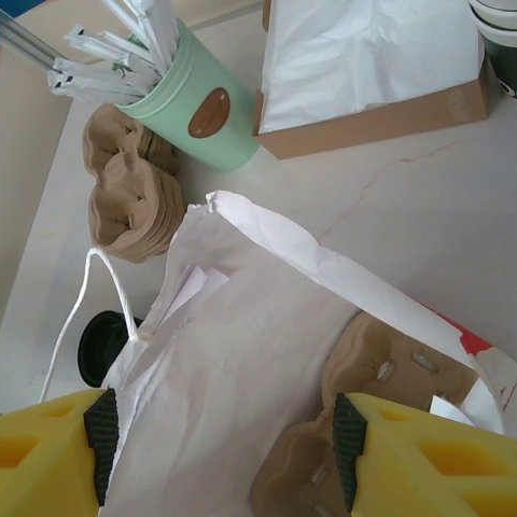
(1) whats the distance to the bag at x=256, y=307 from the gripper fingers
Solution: 16.5 cm
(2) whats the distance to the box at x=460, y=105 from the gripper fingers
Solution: 35.7 cm
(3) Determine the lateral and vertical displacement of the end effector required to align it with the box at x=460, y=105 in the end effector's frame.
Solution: 19.4 cm to the right, 3.0 cm up
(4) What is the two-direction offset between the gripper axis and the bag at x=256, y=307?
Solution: 2.0 cm to the right, 7.0 cm down
